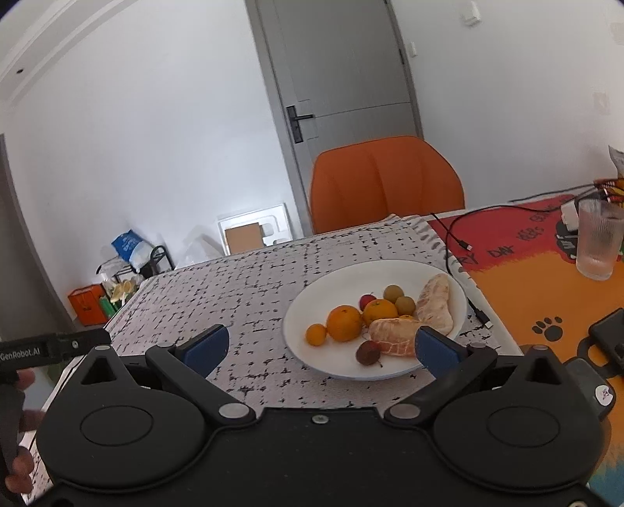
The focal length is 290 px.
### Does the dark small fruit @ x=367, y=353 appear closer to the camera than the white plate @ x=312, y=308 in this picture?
yes

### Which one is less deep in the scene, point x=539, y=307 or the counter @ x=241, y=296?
point x=539, y=307

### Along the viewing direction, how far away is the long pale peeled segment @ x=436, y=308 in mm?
around 296 millimeters

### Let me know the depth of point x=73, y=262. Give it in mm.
around 1940 millimeters

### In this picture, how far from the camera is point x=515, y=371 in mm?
around 66 millimeters

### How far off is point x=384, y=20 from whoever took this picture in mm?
around 1352 millimeters

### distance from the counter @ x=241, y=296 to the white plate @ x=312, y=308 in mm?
around 158 millimeters

